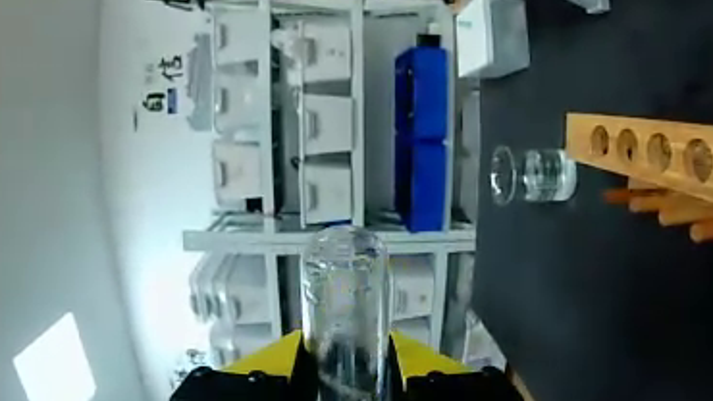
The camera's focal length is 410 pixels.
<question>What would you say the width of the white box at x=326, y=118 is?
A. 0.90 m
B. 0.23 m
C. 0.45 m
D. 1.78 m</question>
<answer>B. 0.23 m</answer>
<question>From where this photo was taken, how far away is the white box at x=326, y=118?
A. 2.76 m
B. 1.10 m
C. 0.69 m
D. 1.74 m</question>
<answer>D. 1.74 m</answer>
